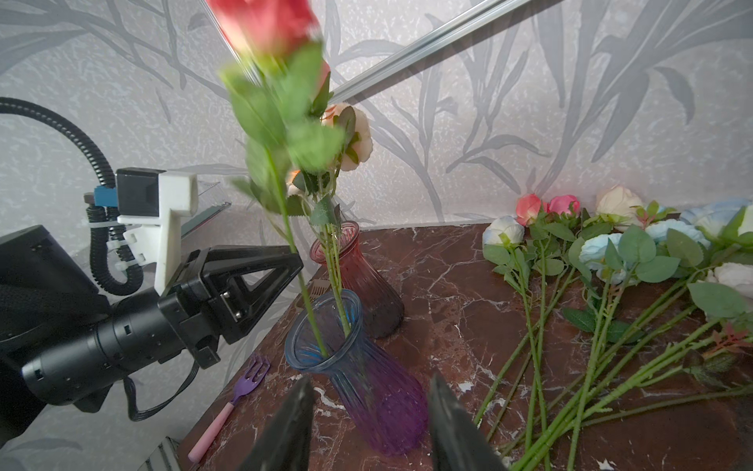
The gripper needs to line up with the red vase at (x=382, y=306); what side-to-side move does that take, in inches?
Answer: Right: 1.4 inches
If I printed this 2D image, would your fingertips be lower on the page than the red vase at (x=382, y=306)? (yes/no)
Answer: Yes
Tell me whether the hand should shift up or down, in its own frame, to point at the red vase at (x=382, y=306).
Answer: Down
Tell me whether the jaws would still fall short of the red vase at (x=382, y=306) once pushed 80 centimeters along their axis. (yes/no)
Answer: No
